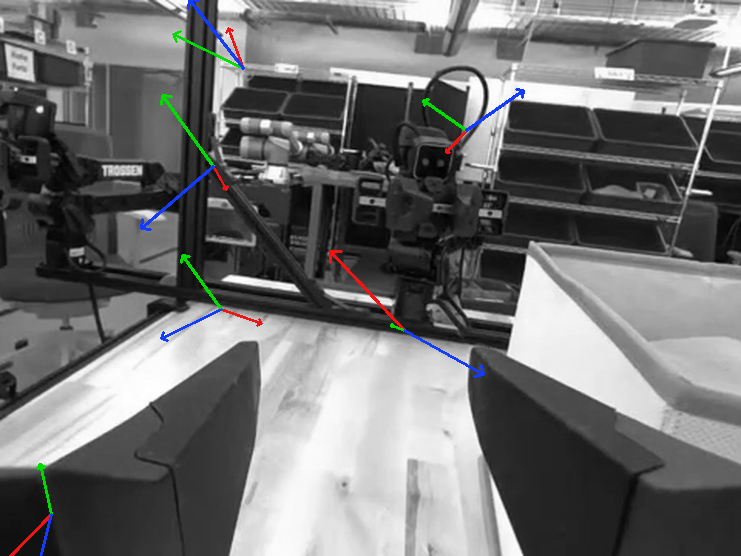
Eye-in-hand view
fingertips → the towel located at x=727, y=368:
34.5 cm.
